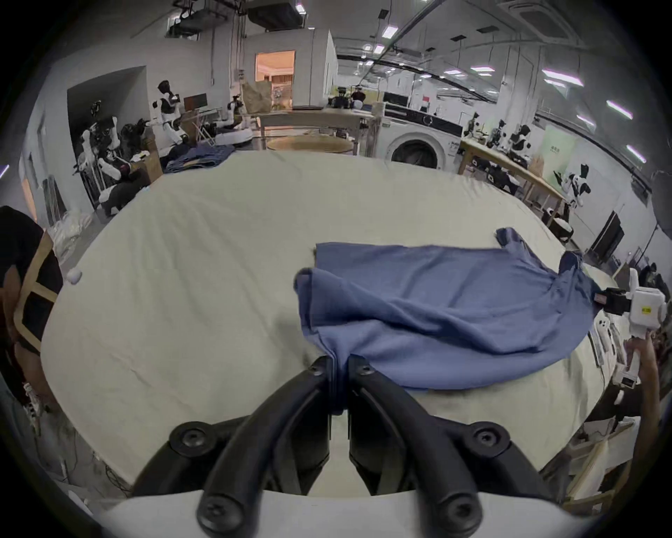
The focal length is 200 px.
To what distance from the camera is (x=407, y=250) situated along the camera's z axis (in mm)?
339

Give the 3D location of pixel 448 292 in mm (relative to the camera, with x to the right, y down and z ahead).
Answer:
(177, 37, 283)

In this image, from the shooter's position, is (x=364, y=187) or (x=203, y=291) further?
(x=364, y=187)

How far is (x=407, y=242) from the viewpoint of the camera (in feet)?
1.29

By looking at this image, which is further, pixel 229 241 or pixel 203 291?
pixel 229 241

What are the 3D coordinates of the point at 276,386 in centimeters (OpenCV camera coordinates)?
(-6.7, 13.1, 19.3)

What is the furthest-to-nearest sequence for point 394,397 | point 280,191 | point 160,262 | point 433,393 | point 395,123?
point 395,123 > point 280,191 > point 160,262 > point 433,393 > point 394,397

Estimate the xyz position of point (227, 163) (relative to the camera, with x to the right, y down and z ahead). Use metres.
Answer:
(-0.434, -0.423, 0.646)

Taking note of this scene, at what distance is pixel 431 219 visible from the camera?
0.47 meters

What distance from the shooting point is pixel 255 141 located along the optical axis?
3.08 metres

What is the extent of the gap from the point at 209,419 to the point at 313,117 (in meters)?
1.53

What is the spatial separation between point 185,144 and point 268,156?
2978 mm

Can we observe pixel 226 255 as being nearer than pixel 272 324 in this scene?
No

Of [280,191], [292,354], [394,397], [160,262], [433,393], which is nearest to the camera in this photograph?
[394,397]

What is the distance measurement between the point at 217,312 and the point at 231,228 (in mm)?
194

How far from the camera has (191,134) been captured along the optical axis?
271.8cm

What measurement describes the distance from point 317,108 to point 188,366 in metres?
1.61

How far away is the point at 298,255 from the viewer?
0.33 metres

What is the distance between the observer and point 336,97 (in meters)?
1.87

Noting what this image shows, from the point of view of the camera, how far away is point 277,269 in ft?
1.01

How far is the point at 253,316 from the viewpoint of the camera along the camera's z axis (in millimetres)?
248

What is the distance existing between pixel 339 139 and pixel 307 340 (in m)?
1.87

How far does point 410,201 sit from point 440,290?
1.106 feet
